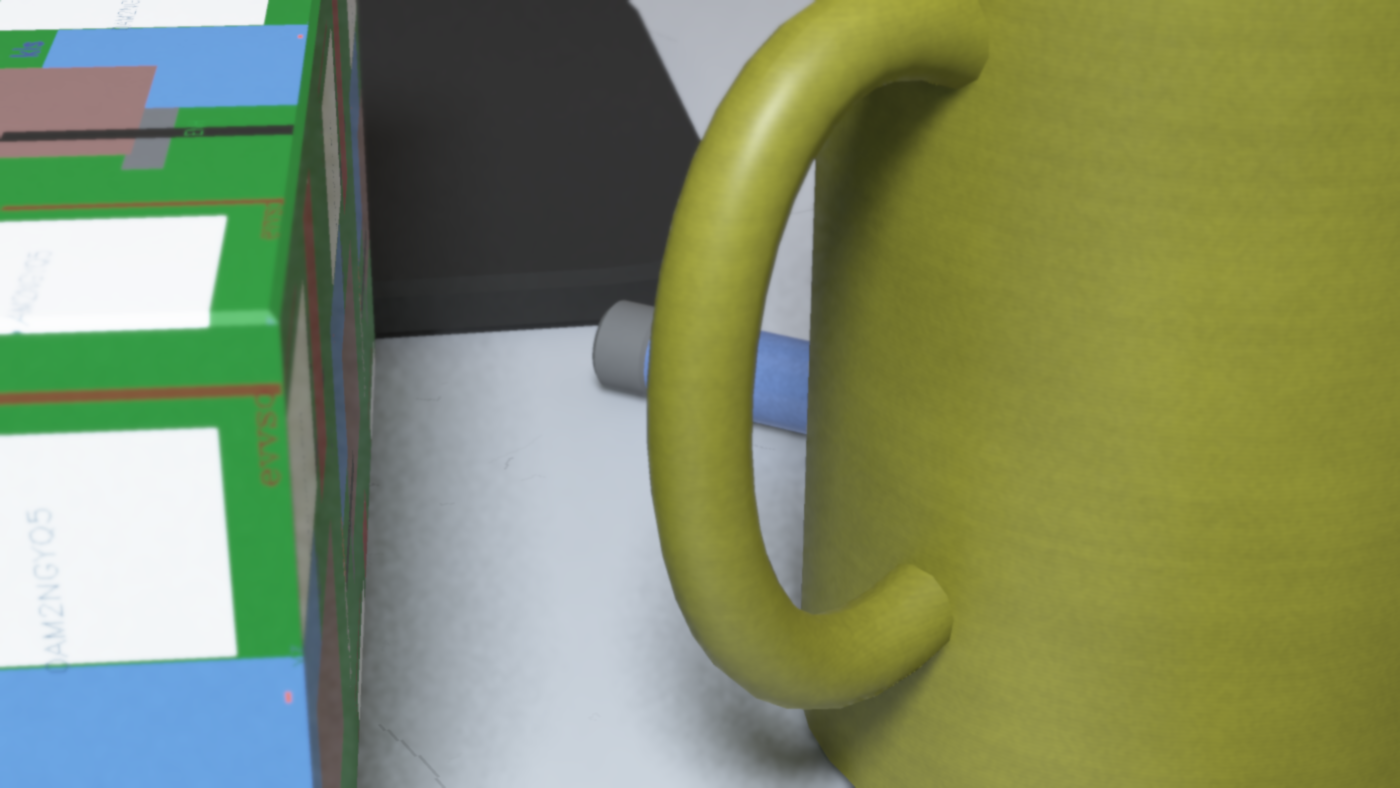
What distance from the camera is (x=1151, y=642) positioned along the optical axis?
251mm

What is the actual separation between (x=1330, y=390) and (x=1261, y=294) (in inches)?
0.51

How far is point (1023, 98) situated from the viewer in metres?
0.232

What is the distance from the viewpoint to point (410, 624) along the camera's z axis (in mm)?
316

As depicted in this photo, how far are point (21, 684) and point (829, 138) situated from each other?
0.104 metres

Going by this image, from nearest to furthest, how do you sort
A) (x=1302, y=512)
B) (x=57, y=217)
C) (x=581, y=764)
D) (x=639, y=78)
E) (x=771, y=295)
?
1. (x=57, y=217)
2. (x=1302, y=512)
3. (x=581, y=764)
4. (x=771, y=295)
5. (x=639, y=78)

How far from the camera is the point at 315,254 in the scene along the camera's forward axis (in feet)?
0.785

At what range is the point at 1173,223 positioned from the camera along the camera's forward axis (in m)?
0.231

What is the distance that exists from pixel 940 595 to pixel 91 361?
4.06 inches

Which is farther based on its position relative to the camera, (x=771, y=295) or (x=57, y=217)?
(x=771, y=295)

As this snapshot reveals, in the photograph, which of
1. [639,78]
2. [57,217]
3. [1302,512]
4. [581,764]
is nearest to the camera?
[57,217]

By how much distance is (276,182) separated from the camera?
8.42 inches

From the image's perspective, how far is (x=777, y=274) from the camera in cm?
41.9

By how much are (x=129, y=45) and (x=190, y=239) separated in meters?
0.053

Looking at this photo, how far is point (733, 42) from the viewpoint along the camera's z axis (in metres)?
0.532

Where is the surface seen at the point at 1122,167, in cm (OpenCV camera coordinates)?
(3.9, -2.1, 23.0)

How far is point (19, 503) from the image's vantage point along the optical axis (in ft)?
0.636

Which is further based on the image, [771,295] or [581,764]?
[771,295]

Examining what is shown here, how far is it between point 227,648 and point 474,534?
13.6 cm

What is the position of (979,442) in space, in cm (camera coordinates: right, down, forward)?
(2.8, 0.5, 25.0)

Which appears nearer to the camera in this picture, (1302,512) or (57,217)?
(57,217)

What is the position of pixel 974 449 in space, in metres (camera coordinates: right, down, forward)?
(0.028, 0.006, 0.250)

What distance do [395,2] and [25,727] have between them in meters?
0.338
